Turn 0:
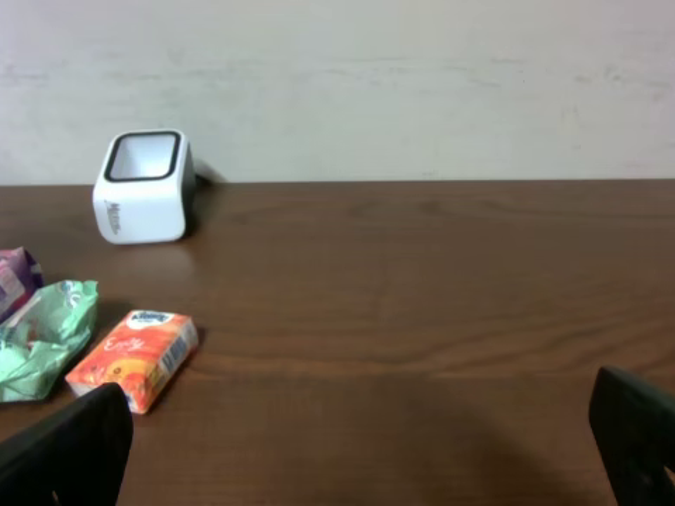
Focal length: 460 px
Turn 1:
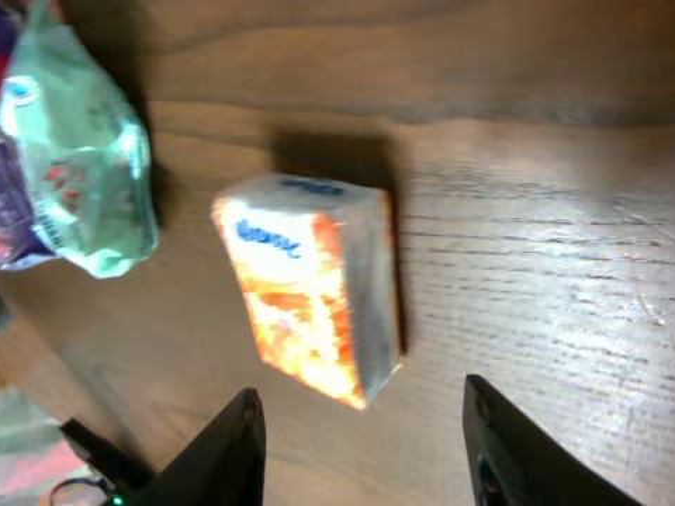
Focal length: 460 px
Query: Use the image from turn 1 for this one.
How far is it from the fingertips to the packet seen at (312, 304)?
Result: 4.7cm from the fingertips.
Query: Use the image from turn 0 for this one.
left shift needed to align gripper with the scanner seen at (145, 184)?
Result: Yes
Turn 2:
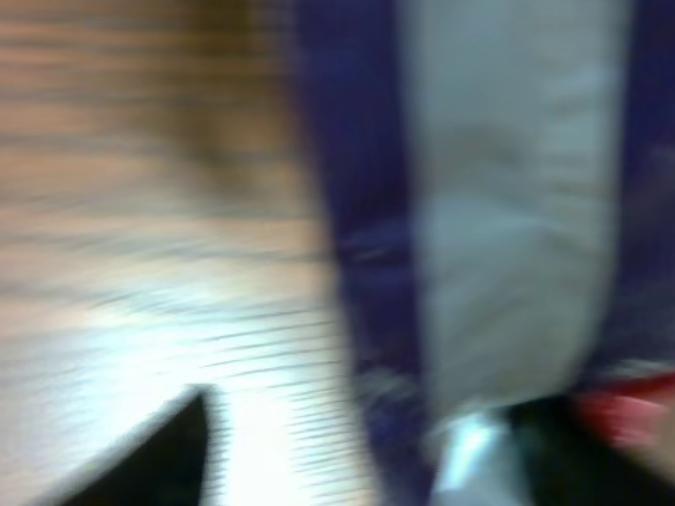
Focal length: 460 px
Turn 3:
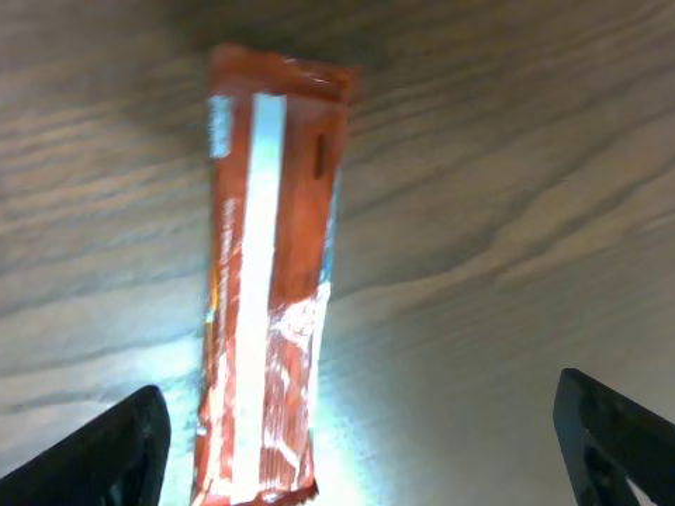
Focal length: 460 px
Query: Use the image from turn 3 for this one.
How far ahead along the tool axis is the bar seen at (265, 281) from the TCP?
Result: 5.9cm along the approach axis.
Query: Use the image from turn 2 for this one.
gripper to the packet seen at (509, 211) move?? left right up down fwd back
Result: Looks like 5.9cm right, 1.4cm up and 8.9cm forward.
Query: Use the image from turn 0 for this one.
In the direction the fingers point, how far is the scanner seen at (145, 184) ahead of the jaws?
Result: Something like 37.0cm.
